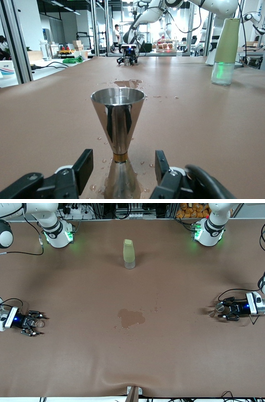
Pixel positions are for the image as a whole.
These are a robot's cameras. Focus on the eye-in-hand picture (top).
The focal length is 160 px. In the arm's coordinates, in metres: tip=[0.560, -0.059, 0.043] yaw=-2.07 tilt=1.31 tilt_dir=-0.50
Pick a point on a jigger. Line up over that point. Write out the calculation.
Jigger: pixel (118, 125)
Going straight down, the gripper lands at: (123, 165)
Error right in the image ≈ 0.000 m
Error up in the image ≈ -0.023 m, ignoring height (the point only appears above the landing spot because of the viewpoint)
Image right, in the arm's axes = (cos(yaw), sin(yaw)) = (cos(-2.07), sin(-2.07)) = (-0.479, -0.878)
Image up, in the arm's axes = (-sin(yaw), cos(yaw)) = (0.878, -0.479)
Move = error right × image right + error up × image up = 0.000 × (-0.479, -0.878) + (-0.023) × (0.878, -0.479) = (-0.020, 0.011) m
Goal = tip + move = (0.560, -0.059) + (-0.020, 0.011) = (0.540, -0.048) m
Distance to move = √((-0.020)² + 0.011²) = 0.023 m
Already lined up (within 0.02 m)? 0.023 ≥ 0.02, so no
